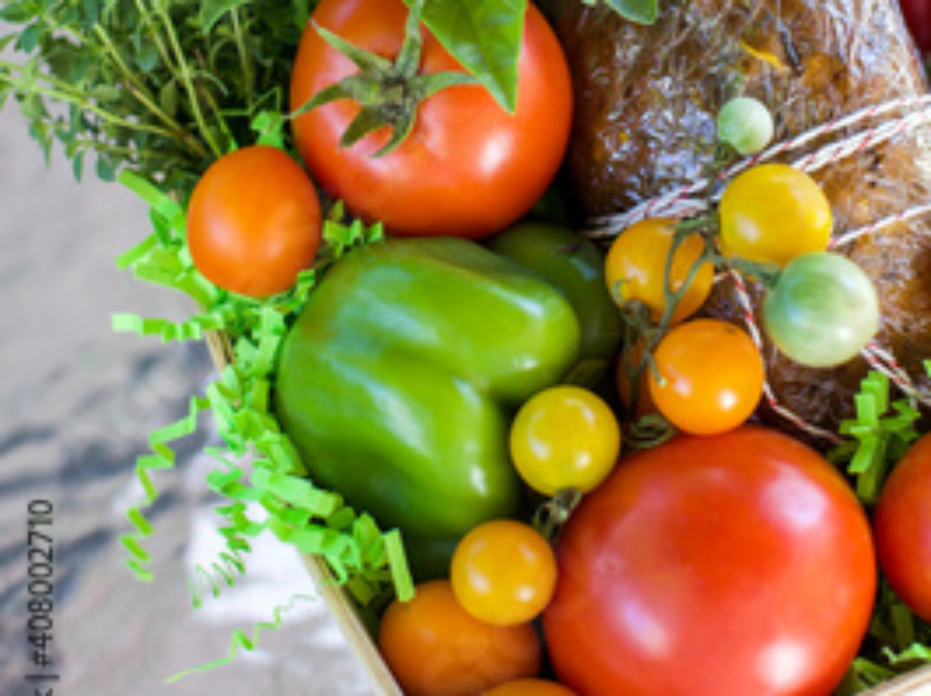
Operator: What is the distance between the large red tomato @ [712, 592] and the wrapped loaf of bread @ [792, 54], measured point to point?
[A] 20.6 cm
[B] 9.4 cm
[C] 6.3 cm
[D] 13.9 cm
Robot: D
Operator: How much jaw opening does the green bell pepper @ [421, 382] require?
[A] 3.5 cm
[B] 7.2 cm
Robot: B
